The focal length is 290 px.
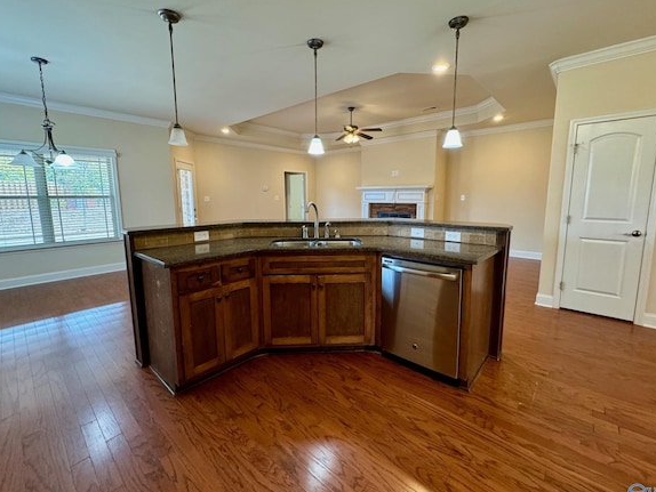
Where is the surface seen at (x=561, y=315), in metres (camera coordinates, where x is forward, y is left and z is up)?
(3.15, -2.52, -0.74)

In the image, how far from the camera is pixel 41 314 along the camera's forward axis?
3.34 meters

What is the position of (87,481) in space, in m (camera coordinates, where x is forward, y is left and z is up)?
(1.40, 1.09, -1.07)

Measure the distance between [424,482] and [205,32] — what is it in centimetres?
339

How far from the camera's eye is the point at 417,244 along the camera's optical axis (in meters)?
2.36

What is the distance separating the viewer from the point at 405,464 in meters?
1.45

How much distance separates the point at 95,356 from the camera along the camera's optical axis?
2.47m

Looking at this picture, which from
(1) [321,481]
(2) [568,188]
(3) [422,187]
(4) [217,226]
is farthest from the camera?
(3) [422,187]

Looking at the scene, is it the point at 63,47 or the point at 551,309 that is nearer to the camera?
the point at 63,47

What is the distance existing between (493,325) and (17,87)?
5944 millimetres

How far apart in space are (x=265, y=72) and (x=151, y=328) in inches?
111

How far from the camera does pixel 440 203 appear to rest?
21.0 feet

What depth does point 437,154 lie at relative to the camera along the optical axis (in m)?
6.03

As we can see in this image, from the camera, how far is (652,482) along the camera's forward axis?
1.34 meters

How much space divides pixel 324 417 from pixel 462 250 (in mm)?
1426

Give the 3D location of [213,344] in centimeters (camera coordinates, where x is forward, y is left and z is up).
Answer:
(209, 79, -67)

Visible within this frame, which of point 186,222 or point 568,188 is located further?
point 186,222

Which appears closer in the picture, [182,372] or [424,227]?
[182,372]

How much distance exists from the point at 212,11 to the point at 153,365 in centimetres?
268

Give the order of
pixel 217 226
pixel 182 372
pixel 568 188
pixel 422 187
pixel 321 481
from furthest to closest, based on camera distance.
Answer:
pixel 422 187
pixel 568 188
pixel 217 226
pixel 182 372
pixel 321 481

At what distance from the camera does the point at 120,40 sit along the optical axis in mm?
2541

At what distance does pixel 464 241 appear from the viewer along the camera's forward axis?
94.5 inches

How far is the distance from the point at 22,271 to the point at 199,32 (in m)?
4.34
